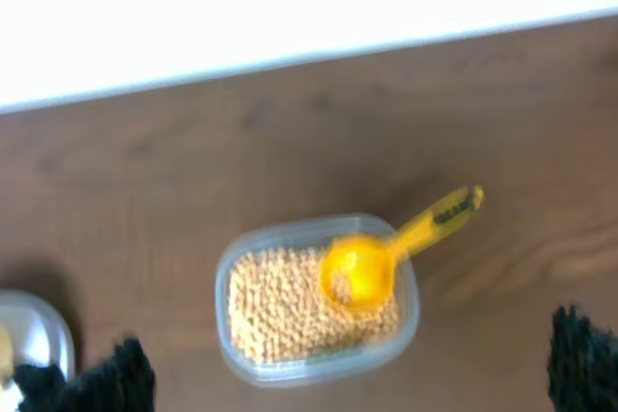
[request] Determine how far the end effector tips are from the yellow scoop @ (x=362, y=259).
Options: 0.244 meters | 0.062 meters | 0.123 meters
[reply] 0.244 meters
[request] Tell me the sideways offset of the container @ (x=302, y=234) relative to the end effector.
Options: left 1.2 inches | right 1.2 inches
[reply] left 1.2 inches
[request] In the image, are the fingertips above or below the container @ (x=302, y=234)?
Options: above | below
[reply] below
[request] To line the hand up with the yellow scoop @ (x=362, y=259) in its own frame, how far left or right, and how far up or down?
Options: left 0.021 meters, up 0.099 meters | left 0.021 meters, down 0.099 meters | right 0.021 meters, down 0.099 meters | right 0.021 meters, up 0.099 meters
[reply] right 0.021 meters, down 0.099 meters
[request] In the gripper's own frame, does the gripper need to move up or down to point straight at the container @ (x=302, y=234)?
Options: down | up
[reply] down
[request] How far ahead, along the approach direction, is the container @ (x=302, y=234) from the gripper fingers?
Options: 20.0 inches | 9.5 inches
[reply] 9.5 inches
